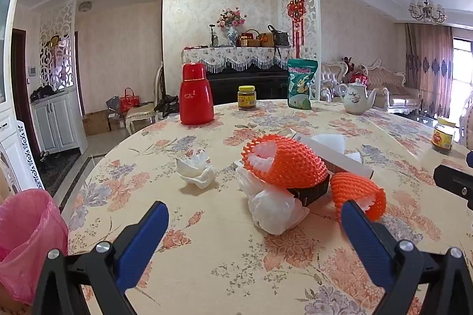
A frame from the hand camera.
3D distance between the white plastic bag near (x=194, y=170) and the white teapot near (x=356, y=101)	79.6 cm
the white plastic bag near (x=194, y=170) grasp width	6.4 cm
sensor-to-white teapot distance	86.5 cm
